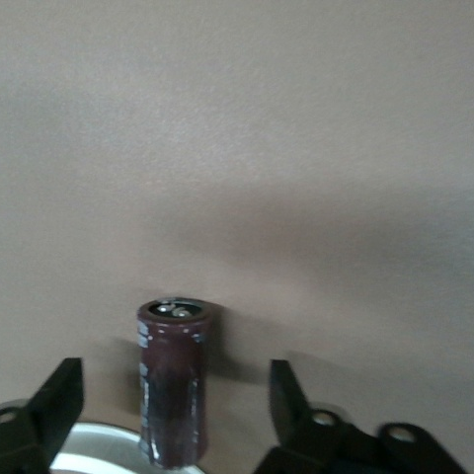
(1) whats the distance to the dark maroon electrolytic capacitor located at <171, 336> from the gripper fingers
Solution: Approx. 36 millimeters
